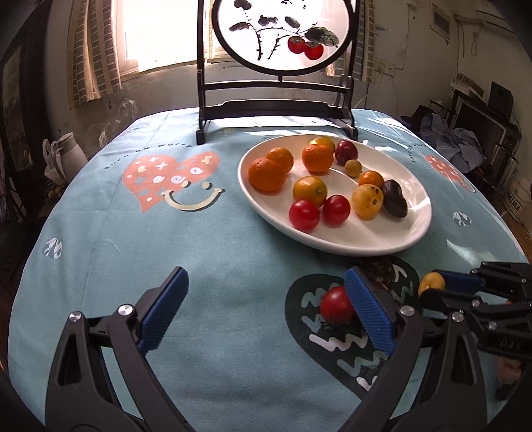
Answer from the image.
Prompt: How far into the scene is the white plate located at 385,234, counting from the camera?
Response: 20 cm.

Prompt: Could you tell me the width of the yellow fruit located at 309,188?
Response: 4 cm.

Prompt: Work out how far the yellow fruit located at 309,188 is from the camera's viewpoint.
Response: 20 cm.

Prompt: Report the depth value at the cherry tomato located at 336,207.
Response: 19 cm.

